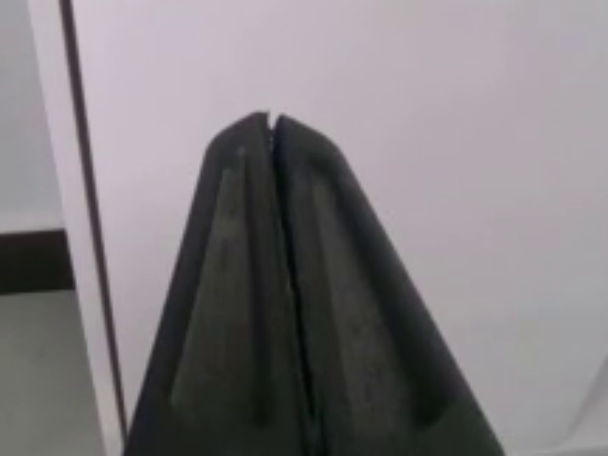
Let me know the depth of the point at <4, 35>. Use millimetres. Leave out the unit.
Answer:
628
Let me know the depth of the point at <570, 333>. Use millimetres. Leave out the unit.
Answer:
482
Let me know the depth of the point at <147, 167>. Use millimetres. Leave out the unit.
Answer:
328
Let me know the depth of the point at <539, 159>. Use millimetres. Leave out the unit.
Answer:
372
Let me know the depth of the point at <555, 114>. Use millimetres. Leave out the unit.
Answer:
355
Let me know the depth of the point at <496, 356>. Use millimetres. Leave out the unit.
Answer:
485
